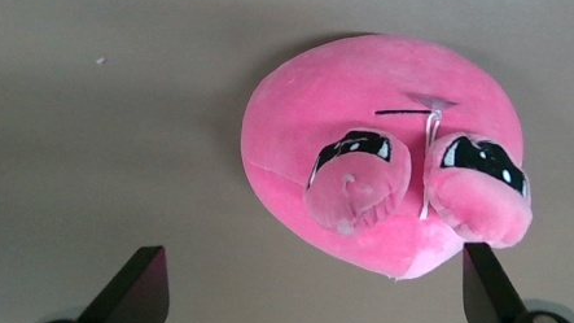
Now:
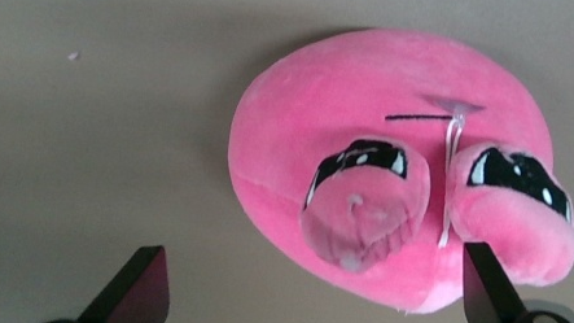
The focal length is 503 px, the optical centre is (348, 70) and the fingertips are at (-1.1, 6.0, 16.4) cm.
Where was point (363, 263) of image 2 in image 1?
[355, 229]
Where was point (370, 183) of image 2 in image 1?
[361, 165]
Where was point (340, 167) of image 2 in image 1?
[336, 154]
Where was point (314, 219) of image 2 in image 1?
[315, 196]
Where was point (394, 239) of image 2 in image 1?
[380, 210]
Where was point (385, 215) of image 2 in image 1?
[372, 191]
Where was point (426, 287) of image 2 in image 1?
[411, 254]
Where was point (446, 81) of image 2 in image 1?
[427, 80]
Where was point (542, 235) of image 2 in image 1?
[499, 206]
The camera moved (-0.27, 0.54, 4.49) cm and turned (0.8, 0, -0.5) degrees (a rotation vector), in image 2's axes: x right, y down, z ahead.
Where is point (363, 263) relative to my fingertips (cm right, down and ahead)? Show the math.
In image 1: (355, 229)
Lens distortion: small
With the camera's turn undone = (355, 229) rotated by (-0.8, 0, 0.5) degrees = (354, 237)
Parallax in y = 237 - 263 = -26 px
Pixels from centre = 237 - 70 = 167 px
Depth = (focal length * move down - pixels from centre * move ahead) / parallax = (503 * 0.54 - 167 * 4.49) / (-26) = (271.62 - 749.83) / (-26) = -478.21 / (-26) = 18.4 cm
Right of the camera = (x - centre x) * depth / focal length = (363 - 348) * 18.4 / 503 = 0.5 cm
Down from the camera = (y - centre y) * depth / focal length = (263 - 70) * 18.4 / 503 = 7.1 cm
Offset = (right, down, depth) - fingertips = (0.5, 7.1, 18.4) - (-1.1, 6.0, 16.4) = (1.6, 1.1, 2.0) cm
Between the fingers? no
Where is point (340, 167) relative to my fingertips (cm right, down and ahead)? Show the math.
In image 1: (336, 154)
Lens distortion: small
With the camera's turn undone = (336, 154) rotated by (-0.8, 0, 0.5) degrees = (335, 161)
Parallax in y = 161 - 167 = -6 px, too small to triangulate
Depth by eye ≈ 19.5 cm
Right of the camera = (x - centre x) * depth / focal length = (340 - 348) * 19.5 / 503 = -0.3 cm
Down from the camera = (y - centre y) * depth / focal length = (167 - 70) * 19.5 / 503 = 3.8 cm
Offset = (right, down, depth) - fingertips = (-0.3, 3.8, 19.5) - (-1.1, 6.0, 16.4) = (0.8, -2.2, 3.1) cm
Between the fingers? no
